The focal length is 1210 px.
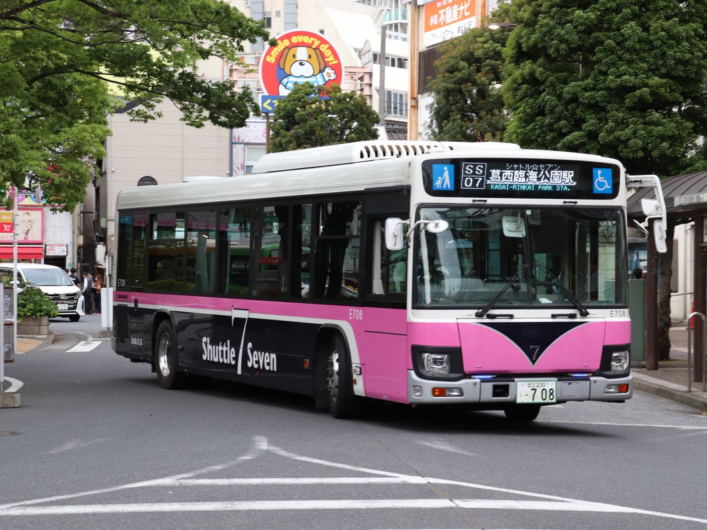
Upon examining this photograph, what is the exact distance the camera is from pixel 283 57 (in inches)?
2345

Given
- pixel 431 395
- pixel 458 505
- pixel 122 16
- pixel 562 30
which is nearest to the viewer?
pixel 458 505

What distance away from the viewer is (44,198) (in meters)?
39.9

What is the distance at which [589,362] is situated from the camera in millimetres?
11989

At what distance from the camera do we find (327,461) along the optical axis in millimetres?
9812

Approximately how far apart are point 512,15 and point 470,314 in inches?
645

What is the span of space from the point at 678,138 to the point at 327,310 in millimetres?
11126

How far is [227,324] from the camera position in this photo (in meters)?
15.3

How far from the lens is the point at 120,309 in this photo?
18868 millimetres

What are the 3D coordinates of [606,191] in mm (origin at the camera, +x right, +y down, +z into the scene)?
(2590, -756, 12357)

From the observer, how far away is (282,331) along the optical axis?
46.0 ft

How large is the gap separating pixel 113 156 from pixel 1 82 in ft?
190

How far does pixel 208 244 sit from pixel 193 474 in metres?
7.06

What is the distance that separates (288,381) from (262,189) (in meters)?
2.40

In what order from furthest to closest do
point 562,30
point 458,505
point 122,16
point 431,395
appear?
1. point 562,30
2. point 122,16
3. point 431,395
4. point 458,505

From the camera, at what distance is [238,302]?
15.0 metres

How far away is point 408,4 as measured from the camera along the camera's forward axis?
201 feet

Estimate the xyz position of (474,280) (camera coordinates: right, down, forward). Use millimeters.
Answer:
(1157, 149, 11588)

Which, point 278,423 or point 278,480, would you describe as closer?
point 278,480

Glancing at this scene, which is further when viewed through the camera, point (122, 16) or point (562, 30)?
point (562, 30)

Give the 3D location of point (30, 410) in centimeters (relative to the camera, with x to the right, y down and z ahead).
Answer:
(-386, 174, 1442)

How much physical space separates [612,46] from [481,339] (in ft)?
39.4

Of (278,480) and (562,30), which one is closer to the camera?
(278,480)
